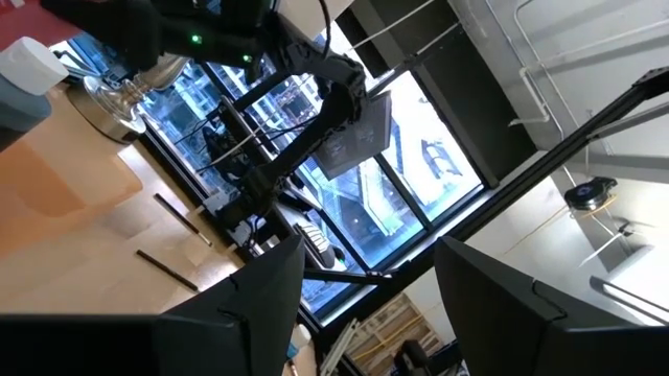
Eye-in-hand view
Question: How far must I translate sideways so my jaws align with the white cap at (33,69)?
Answer: 191 mm to the left

Question: How far ahead of the fingertips, along the gripper's axis, is the white cap at (33,69)?
Answer: 114 mm

